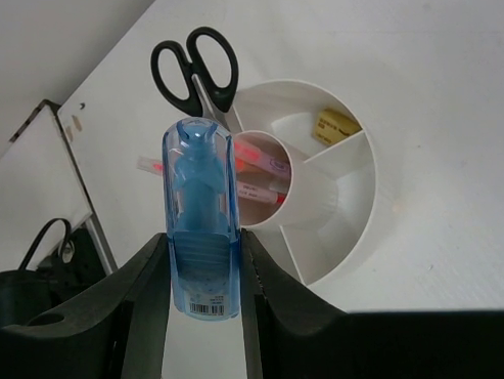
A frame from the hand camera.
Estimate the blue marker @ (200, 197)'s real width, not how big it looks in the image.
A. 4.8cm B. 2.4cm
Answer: B. 2.4cm
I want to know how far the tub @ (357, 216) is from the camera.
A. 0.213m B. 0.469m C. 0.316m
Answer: C. 0.316m
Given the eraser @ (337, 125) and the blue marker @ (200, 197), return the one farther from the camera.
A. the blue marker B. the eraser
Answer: B. the eraser
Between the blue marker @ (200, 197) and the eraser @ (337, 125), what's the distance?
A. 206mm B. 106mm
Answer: A. 206mm
